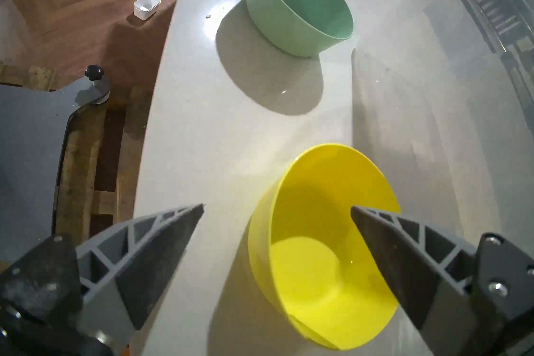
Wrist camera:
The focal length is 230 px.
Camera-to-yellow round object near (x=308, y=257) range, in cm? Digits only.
16.2
